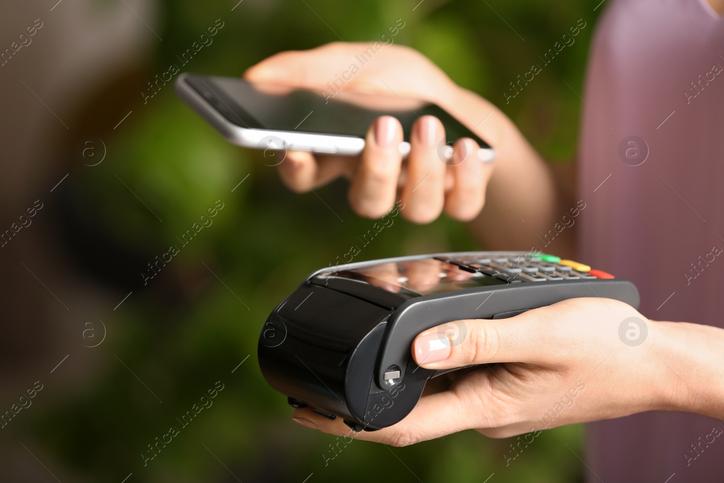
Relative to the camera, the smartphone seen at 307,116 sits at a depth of 36.5cm.
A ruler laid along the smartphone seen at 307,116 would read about 16.0cm.
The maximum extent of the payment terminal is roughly 14.9cm.
